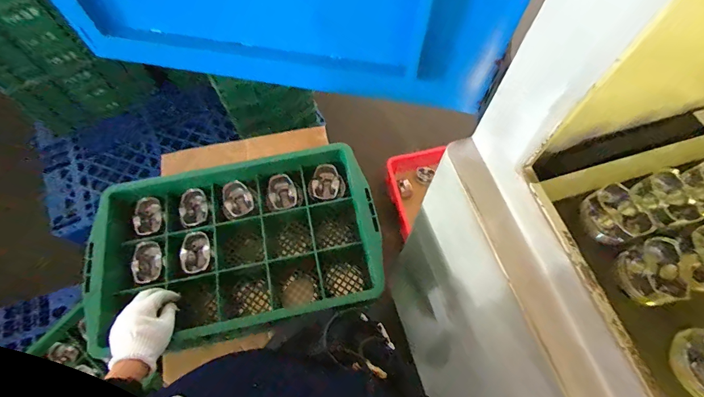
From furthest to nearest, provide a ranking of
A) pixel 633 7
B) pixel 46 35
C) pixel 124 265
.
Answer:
1. pixel 46 35
2. pixel 124 265
3. pixel 633 7

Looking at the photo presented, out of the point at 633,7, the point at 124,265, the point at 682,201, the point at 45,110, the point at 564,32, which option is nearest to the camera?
the point at 633,7

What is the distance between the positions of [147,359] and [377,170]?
1.488 meters

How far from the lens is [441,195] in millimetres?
604

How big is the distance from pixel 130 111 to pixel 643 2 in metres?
1.714

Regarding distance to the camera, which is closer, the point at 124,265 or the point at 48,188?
the point at 124,265

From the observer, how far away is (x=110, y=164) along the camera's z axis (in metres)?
1.546

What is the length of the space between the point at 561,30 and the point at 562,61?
0.028 m

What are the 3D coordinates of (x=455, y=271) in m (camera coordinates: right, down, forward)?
(0.183, 0.129, 0.651)

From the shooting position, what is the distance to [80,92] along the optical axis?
1400mm

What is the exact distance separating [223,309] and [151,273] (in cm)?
15.8

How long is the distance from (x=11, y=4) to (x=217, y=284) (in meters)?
1.085

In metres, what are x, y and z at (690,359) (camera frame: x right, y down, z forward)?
(0.373, 0.177, 0.404)

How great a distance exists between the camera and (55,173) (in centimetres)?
144.6

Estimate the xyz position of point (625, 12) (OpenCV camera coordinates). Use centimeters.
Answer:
(21.7, -14.7, 29.1)

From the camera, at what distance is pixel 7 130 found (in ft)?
4.532

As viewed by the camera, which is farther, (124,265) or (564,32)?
(124,265)

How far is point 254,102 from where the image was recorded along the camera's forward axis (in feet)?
4.111

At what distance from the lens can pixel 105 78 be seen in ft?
4.655

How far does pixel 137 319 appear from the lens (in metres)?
0.575

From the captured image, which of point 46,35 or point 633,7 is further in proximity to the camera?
point 46,35

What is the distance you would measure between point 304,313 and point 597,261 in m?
0.489

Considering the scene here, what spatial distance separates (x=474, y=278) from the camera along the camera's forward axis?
0.594m
